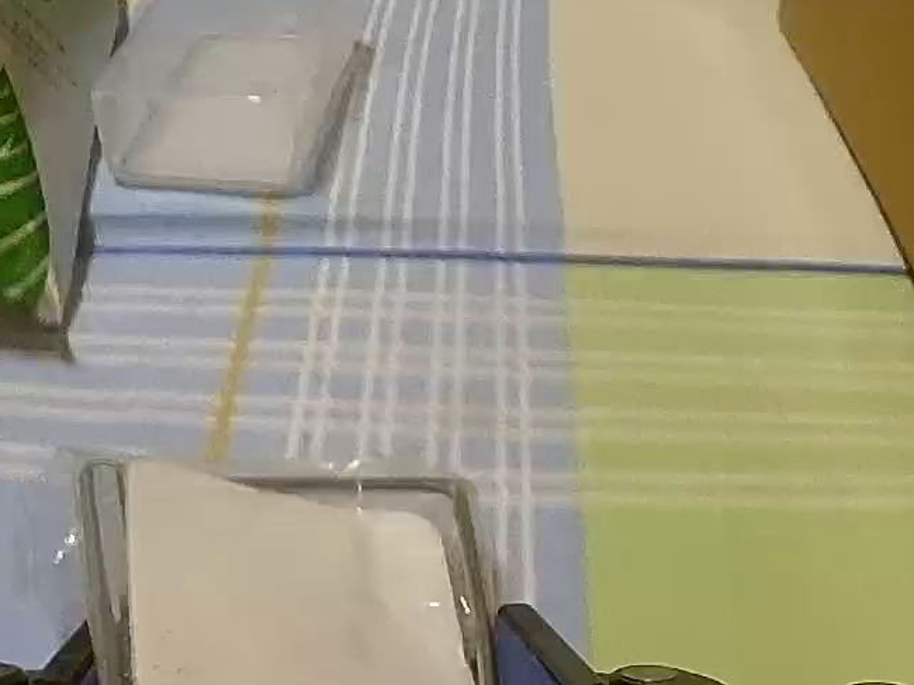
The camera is 172 mm above the table.
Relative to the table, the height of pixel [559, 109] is 0 mm.
